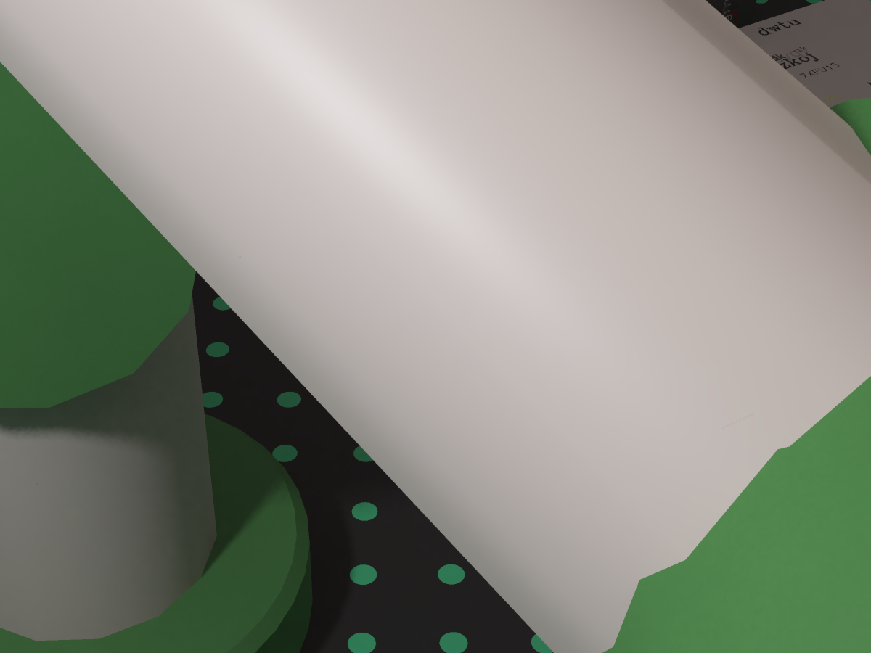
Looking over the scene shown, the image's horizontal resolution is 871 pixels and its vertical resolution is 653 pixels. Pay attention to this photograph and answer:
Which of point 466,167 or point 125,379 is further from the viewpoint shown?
point 125,379

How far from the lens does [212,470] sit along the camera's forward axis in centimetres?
53.4

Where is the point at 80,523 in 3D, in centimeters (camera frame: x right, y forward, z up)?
(-9.9, 44.7, -5.5)

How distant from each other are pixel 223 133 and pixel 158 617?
0.294 m

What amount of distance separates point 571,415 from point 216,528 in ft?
1.086

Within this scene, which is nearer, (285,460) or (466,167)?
(466,167)

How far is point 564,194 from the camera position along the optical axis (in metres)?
0.201

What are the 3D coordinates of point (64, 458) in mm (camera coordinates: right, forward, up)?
(-100, 431, -36)

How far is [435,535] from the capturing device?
0.560 meters

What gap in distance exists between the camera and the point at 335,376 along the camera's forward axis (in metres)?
0.225

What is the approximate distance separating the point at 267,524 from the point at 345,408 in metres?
0.293

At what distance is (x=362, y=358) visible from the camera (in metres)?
0.217

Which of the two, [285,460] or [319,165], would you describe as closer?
[319,165]

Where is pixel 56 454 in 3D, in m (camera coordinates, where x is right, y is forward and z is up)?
(-0.102, 0.430, -0.034)

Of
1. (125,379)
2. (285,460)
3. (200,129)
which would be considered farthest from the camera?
(285,460)

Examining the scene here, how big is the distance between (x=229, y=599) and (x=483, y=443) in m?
0.299

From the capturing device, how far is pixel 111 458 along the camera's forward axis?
43.9 centimetres

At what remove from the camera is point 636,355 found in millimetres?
196

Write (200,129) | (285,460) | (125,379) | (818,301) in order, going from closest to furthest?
(818,301) < (200,129) < (125,379) < (285,460)

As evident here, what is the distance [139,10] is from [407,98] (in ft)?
0.141

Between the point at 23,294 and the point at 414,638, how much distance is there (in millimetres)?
207

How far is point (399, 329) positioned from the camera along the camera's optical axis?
211mm

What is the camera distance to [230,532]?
0.512m
